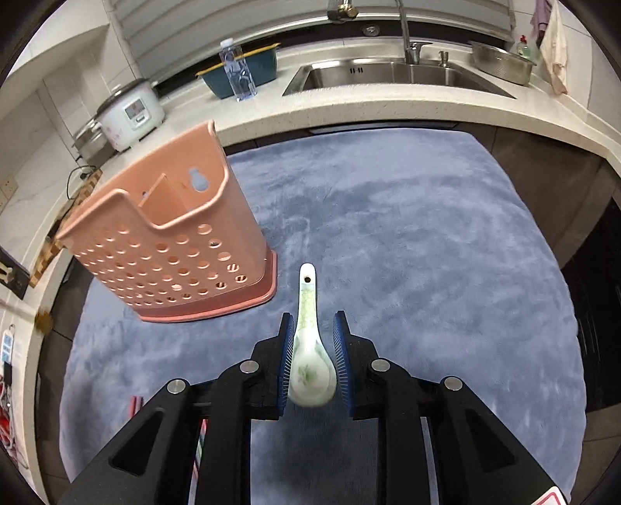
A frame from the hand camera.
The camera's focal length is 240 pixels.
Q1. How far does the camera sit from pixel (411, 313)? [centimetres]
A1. 17.1 cm

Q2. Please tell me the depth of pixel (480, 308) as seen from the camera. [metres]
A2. 0.156 m

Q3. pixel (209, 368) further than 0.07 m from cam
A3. Yes

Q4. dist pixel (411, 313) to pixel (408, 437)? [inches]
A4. 5.4 in

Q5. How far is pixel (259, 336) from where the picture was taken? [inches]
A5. 7.6 in

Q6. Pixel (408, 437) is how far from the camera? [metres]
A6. 0.045 m

